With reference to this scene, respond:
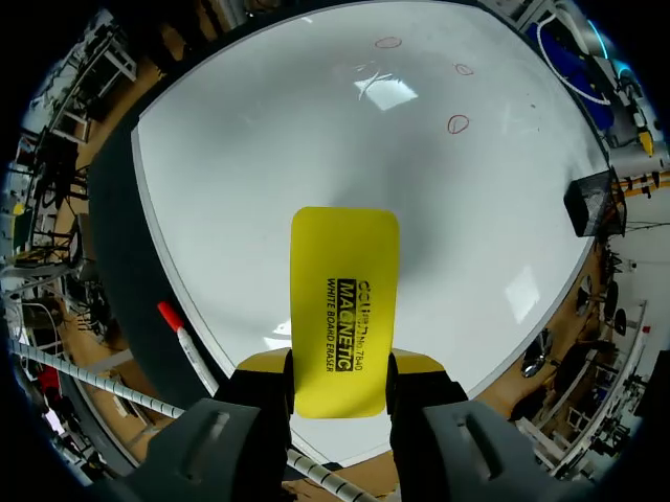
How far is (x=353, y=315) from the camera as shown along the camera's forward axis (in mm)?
87

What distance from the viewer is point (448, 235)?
0.186 meters

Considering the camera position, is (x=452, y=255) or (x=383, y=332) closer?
(x=383, y=332)

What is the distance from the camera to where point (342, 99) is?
187 millimetres

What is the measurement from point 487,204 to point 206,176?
290 mm

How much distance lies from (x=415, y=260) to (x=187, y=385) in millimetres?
295

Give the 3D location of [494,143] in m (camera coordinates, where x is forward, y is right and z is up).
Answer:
(0.187, 0.180, 0.131)

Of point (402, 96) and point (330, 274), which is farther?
point (402, 96)

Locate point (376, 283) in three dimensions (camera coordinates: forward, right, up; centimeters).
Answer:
(8.9, 1.5, -1.2)

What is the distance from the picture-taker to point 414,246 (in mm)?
186

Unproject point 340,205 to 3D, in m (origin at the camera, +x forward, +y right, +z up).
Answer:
(0.186, 0.000, 0.043)

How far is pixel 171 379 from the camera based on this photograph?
18.6 cm

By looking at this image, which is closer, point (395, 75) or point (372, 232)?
point (372, 232)

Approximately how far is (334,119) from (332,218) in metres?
0.153

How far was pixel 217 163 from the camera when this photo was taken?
0.186 meters

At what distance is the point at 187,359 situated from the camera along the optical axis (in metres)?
0.186

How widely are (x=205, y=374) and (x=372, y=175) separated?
26.5 cm

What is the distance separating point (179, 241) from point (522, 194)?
0.386 meters

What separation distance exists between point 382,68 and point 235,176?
21.0 cm

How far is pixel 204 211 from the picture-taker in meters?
0.185

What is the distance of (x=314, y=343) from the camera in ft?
0.282
